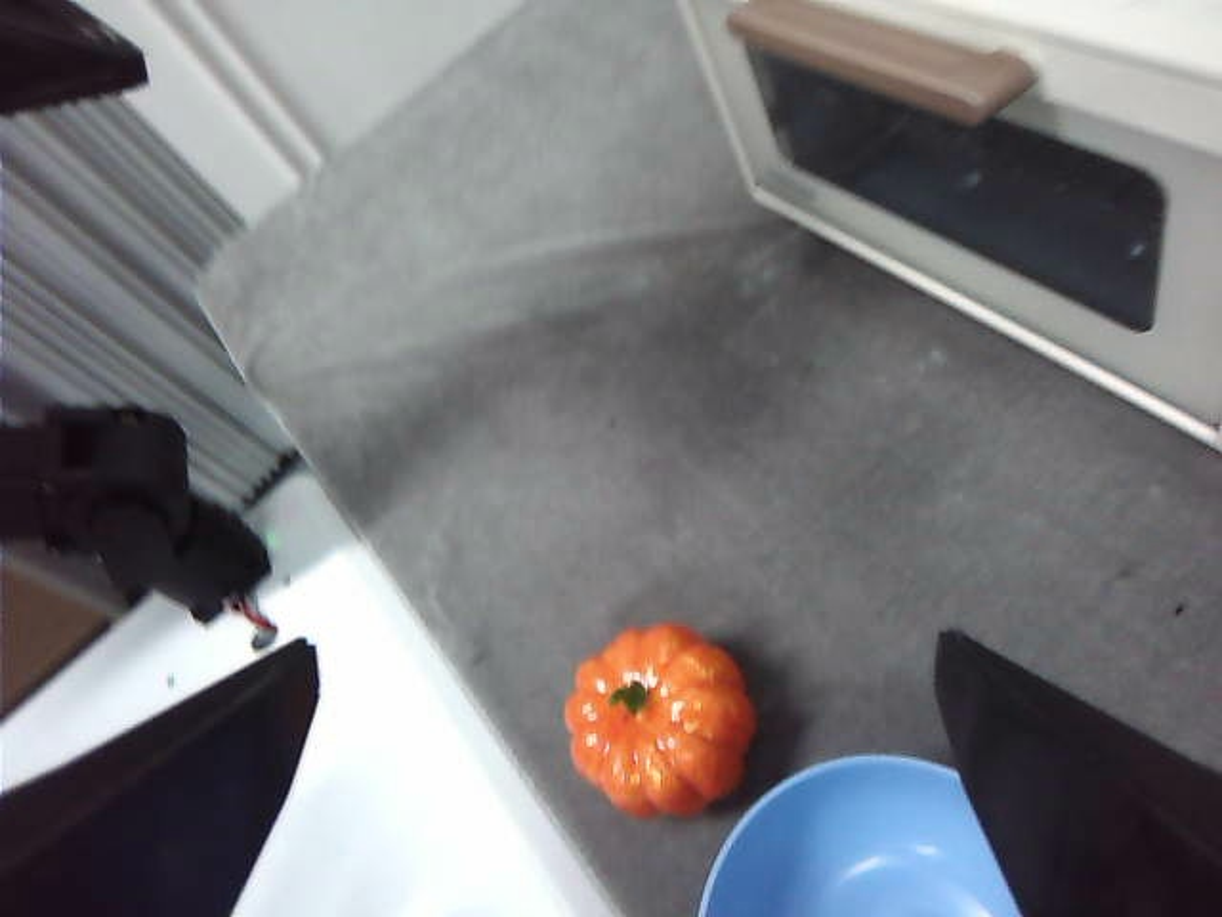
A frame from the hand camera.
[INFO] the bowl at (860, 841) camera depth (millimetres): 338
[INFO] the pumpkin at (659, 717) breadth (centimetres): 8.4
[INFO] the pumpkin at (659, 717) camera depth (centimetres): 35.8
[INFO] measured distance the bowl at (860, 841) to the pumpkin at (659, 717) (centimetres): 9.0
